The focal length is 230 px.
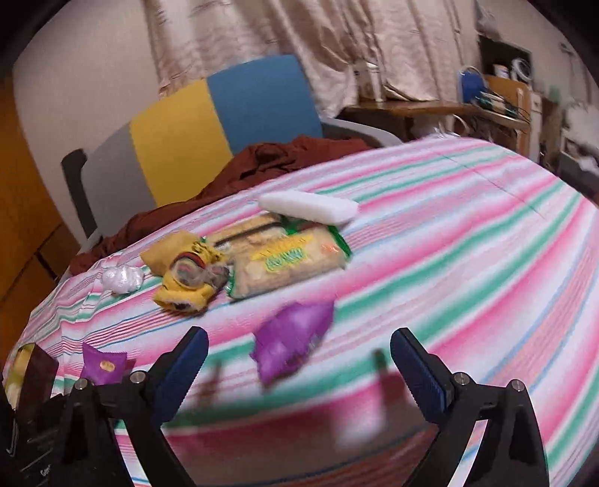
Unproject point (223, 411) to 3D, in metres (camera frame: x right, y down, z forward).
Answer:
(-0.049, 0.097, 0.122)

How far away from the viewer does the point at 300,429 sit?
10.5cm

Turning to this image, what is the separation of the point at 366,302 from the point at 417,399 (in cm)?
9.1

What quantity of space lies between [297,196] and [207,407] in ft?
0.686

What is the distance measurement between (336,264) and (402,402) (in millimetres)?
117

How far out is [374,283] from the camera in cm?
17.1

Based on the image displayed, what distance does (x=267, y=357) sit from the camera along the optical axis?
10.9cm

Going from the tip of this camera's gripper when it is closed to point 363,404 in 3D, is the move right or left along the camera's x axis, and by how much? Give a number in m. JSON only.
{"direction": "right", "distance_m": 0.035}

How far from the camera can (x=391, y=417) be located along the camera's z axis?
0.318 ft

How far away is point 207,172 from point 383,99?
2.843 ft

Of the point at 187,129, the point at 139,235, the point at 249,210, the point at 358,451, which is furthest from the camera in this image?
the point at 187,129

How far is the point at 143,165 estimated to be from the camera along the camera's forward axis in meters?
0.730

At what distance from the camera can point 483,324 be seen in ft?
0.375

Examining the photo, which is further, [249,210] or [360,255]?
[249,210]

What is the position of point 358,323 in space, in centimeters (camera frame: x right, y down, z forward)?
(4.1, 4.1, 14.9)

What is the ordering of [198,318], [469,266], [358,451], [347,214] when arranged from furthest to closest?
[347,214], [198,318], [469,266], [358,451]

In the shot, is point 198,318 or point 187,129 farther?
point 187,129

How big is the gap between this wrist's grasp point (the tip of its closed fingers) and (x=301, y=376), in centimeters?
3.4

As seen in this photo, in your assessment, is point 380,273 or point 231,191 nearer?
point 380,273

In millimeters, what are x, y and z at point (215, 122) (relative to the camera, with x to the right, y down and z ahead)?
(-317, -532, 720)

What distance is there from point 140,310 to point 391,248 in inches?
10.86

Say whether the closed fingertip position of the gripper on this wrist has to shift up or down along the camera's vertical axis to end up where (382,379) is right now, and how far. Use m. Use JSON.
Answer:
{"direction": "down", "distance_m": 0.031}

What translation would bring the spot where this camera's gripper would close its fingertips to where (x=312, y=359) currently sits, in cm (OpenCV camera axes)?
(0.8, 2.5, 1.0)

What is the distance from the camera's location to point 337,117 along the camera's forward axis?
93.7 cm

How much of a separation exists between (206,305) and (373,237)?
0.555 ft

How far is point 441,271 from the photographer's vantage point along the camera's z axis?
0.159 m

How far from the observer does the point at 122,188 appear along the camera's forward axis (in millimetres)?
749
